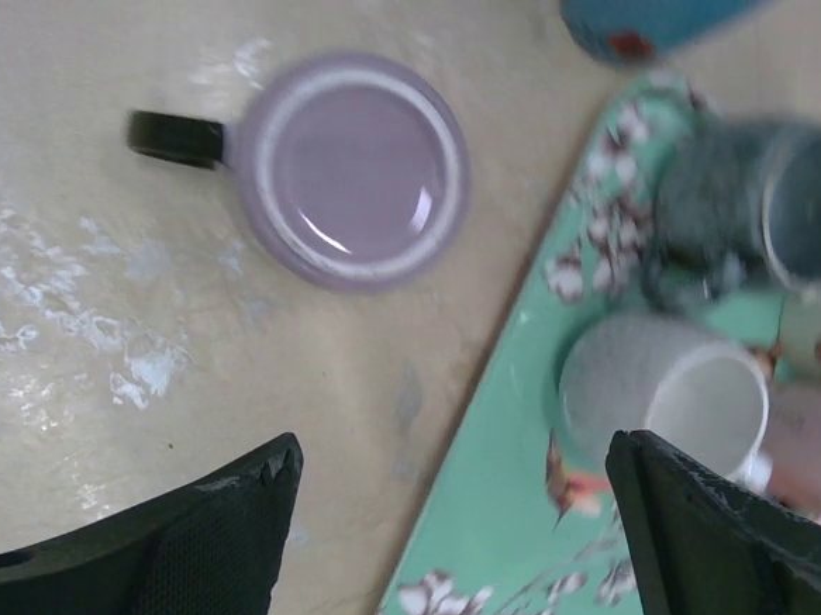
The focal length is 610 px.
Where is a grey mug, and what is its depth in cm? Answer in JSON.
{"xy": [768, 197], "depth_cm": 27.6}
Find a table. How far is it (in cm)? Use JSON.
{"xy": [35, 324], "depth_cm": 25.0}
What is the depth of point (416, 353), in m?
0.321
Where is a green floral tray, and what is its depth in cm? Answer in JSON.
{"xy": [500, 479], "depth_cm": 35.5}
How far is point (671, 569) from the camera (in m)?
0.121
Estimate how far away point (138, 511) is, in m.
0.097
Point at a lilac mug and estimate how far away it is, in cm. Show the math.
Pixel: (352, 169)
Edges: (252, 228), (382, 58)
Apparent span = sqrt((382 - 252)**2 + (228 - 58)**2) = 214 px
Actual span ~ 7.2 cm
Depth = focal length * actual span / apparent span = 610 * 7.2 / 214 = 20.5 cm
